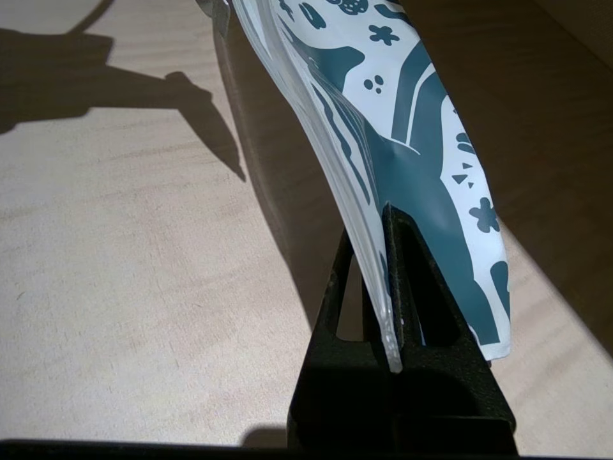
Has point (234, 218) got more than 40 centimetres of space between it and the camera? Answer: no
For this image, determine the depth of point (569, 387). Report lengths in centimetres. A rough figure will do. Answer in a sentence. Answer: Point (569, 387) has a depth from the camera of 14 centimetres.
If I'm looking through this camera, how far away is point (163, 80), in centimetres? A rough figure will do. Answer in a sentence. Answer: Measured from the camera, point (163, 80) is 20 centimetres away.
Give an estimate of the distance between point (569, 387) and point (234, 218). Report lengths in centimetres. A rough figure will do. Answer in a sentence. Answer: The estimated distance from point (234, 218) to point (569, 387) is 14 centimetres.
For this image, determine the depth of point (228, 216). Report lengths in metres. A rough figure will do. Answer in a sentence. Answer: Point (228, 216) has a depth from the camera of 0.17 metres.
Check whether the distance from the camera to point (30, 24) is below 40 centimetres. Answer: yes
